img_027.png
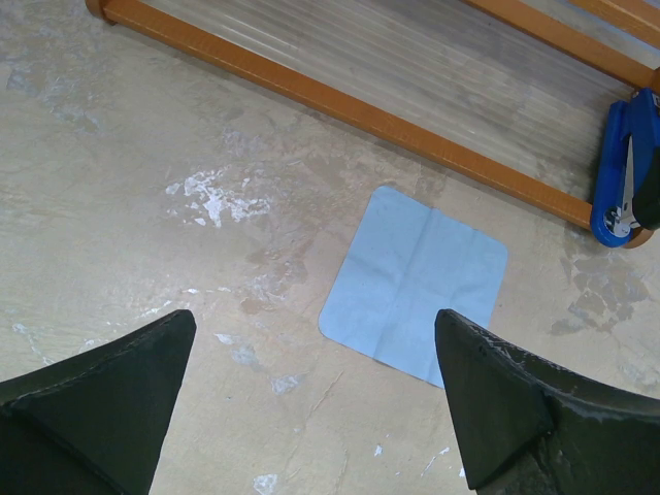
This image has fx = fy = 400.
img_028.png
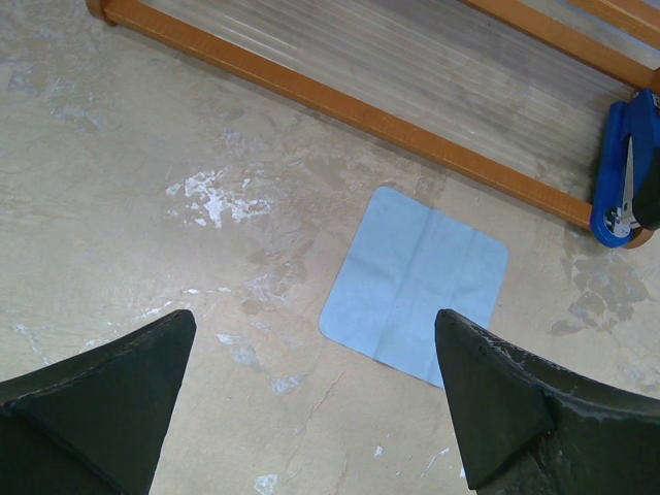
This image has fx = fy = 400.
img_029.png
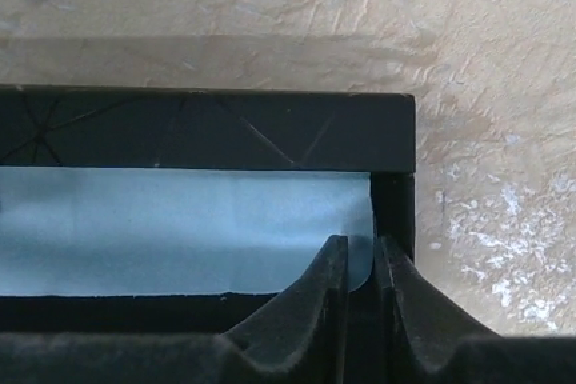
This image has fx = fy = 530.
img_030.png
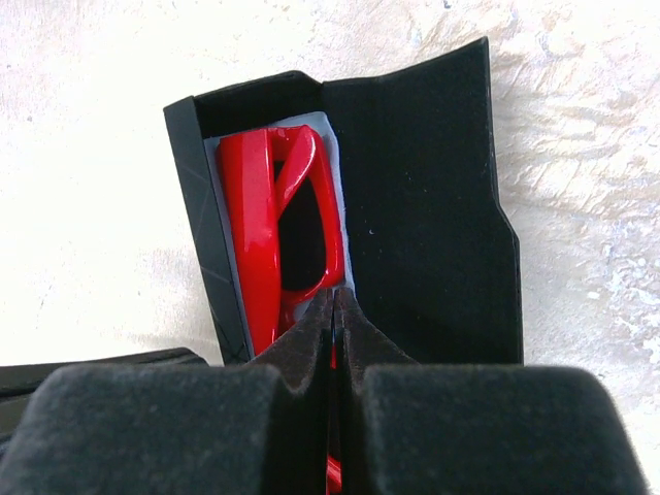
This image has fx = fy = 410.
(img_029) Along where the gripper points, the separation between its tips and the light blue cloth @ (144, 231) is 5 mm.
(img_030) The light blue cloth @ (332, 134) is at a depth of 141 mm.
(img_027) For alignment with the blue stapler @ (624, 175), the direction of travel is right.
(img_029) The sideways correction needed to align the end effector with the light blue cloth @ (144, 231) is 64 mm to the left.
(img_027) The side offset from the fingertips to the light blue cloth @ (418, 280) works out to 77 mm to the right.
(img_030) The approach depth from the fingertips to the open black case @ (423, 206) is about 16 mm.
